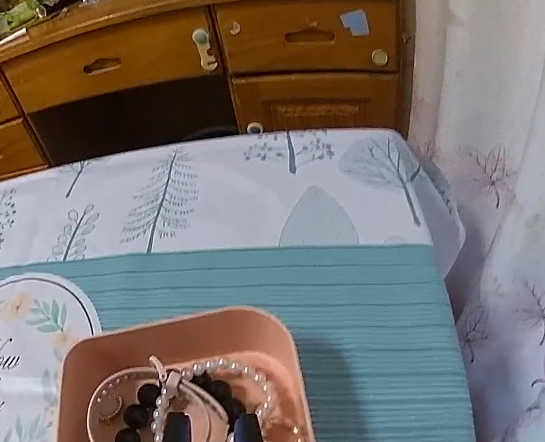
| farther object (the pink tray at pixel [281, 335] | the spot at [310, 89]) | spot at [310, 89] |
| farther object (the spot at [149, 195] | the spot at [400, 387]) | spot at [149, 195] |
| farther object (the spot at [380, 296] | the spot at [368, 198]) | spot at [368, 198] |
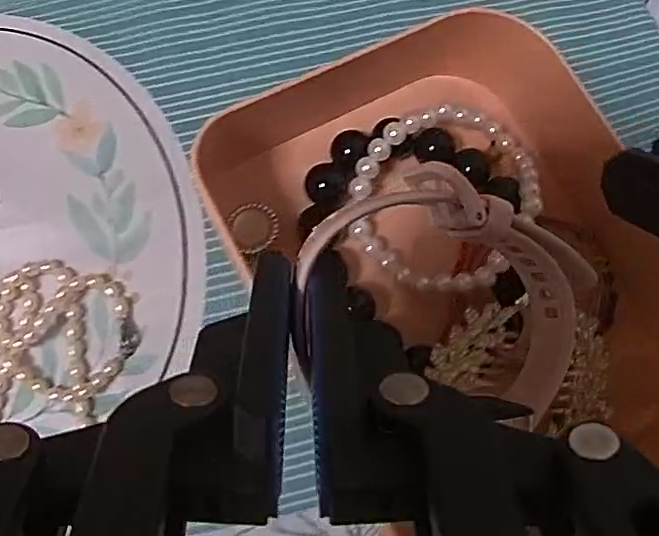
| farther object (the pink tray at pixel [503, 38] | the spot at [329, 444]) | pink tray at pixel [503, 38] |
